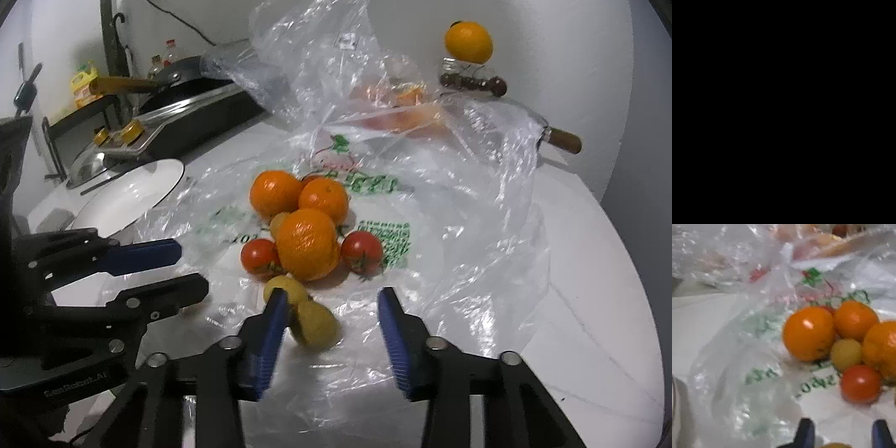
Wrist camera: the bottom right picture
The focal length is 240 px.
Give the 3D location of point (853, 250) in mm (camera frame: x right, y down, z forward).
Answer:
(75, -100, 255)

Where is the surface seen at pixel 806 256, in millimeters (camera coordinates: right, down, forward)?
(23, -91, 263)

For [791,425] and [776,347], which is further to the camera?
[776,347]

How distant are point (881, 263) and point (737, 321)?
0.561 ft

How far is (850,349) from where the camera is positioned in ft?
0.562

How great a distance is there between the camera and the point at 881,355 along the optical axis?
0.147 metres

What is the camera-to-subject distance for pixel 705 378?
6.86 inches

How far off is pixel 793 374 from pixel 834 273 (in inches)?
5.16

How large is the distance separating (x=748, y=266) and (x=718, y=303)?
68 mm

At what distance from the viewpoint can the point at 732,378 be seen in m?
0.196

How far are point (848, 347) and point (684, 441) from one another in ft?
0.464

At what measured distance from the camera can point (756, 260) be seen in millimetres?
331

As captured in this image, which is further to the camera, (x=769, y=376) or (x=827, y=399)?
(x=769, y=376)

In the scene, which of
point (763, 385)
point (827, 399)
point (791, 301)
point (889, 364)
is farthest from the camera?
point (791, 301)

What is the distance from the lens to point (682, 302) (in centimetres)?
38.6

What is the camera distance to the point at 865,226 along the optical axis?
0.349 m

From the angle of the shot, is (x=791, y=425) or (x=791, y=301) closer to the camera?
(x=791, y=425)

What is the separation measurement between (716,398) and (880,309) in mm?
191

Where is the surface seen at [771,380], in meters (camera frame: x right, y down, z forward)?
(-0.011, 0.035, 0.188)

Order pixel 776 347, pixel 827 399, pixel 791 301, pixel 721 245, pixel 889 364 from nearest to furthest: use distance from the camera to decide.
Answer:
pixel 889 364 → pixel 827 399 → pixel 776 347 → pixel 791 301 → pixel 721 245

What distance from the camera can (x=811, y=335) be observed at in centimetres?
17.8

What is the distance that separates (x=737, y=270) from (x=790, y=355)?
0.194 meters

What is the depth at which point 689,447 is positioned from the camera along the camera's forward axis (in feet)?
0.487
